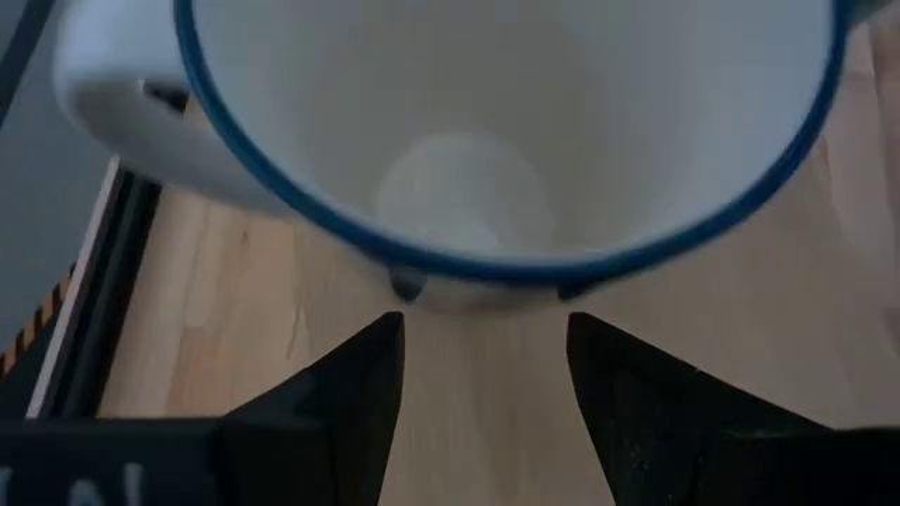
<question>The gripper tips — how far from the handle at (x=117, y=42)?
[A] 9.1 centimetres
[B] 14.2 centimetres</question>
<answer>[A] 9.1 centimetres</answer>
